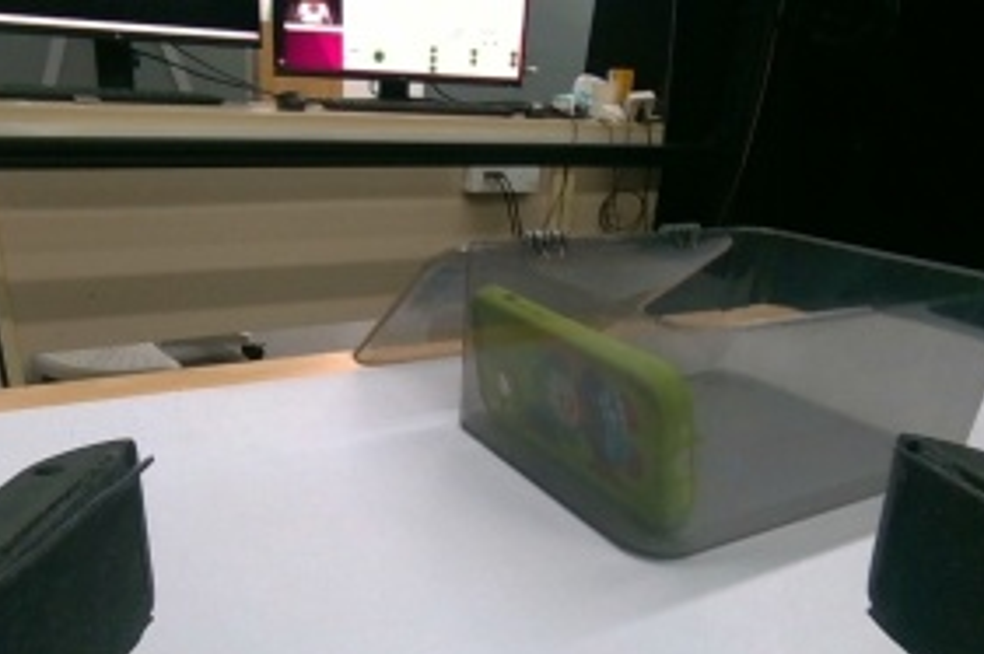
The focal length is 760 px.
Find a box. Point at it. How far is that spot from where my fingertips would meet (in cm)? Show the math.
Where the fingertips would meet: at (494, 469), depth ≈ 11.4 cm
Box: at (709, 365), depth ≈ 27.4 cm
Ahead = object depth - fingertip depth = 27.4 - 11.4 = 16.0 cm
Right of the fingertips ≈ 9.1 cm
Down from the fingertips ≈ -2.7 cm
Distance = sqrt(ahead^2 + right^2 + down^2) = sqrt(16.0^2 + 9.1^2 + (-2.7)^2) = 18.6 cm
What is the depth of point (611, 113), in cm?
182.7
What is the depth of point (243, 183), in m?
1.421
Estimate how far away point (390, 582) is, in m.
0.287
